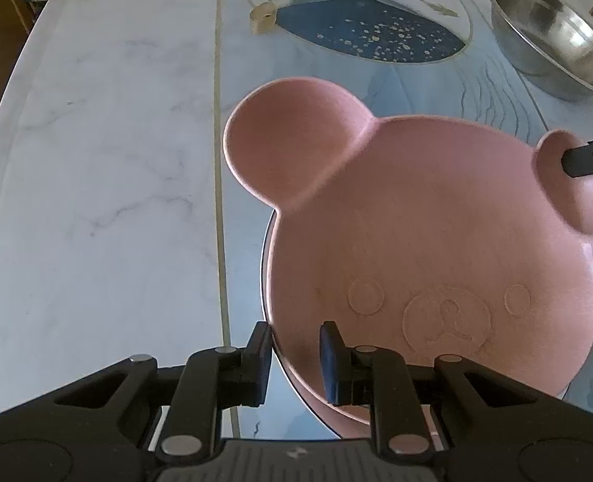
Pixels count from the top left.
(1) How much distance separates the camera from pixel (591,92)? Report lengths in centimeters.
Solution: It's 27.0 cm away.
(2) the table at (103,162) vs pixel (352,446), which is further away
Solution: It's the table at (103,162).
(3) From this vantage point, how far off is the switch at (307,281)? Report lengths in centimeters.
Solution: The camera can't see the switch from here.
